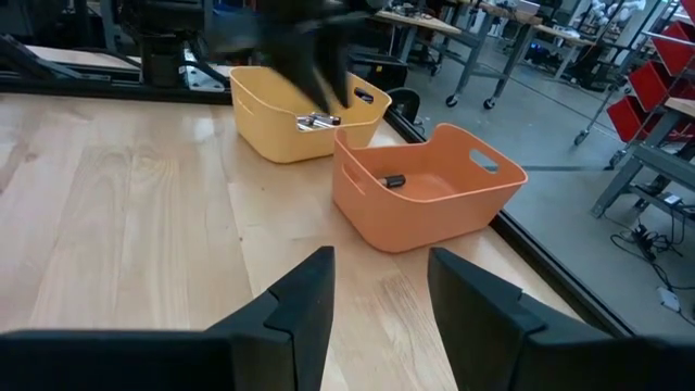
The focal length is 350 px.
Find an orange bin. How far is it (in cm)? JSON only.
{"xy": [394, 223], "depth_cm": 33.0}
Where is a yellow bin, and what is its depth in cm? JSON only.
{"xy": [258, 128], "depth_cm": 43.0}
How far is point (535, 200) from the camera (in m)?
2.422
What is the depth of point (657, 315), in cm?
172.5
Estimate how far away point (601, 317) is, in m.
0.330
